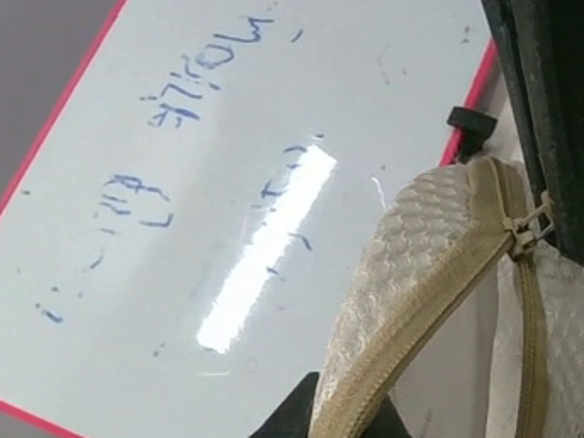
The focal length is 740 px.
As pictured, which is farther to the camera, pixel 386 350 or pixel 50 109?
pixel 50 109

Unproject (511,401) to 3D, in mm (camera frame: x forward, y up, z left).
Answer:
(164, -42, -51)

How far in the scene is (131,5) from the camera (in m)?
0.61

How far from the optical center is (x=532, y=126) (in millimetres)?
147

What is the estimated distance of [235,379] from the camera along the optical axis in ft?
1.46

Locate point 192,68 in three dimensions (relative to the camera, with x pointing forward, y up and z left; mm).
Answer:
(563, 108, 70)

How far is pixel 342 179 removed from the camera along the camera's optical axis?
1.598 ft

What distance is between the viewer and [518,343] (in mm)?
163

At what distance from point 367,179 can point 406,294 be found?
1.191 ft

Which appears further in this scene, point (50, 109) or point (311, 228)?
point (50, 109)

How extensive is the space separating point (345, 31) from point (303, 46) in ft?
0.11

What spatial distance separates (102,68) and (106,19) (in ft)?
0.34

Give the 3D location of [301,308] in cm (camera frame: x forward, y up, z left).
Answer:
(45.4, -5.5, -0.7)

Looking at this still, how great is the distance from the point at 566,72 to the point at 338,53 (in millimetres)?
409

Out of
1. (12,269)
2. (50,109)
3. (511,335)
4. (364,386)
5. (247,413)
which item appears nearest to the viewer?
(364,386)

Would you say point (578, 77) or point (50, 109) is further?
point (50, 109)

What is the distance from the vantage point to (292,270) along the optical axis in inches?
18.38

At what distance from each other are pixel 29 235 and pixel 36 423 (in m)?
0.14

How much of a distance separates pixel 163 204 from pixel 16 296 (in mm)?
117

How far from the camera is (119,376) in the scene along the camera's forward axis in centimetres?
46.8

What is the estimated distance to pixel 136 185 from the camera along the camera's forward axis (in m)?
0.53

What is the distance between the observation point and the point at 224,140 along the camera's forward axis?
52.6cm

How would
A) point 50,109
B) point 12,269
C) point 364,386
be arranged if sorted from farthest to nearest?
point 50,109 → point 12,269 → point 364,386
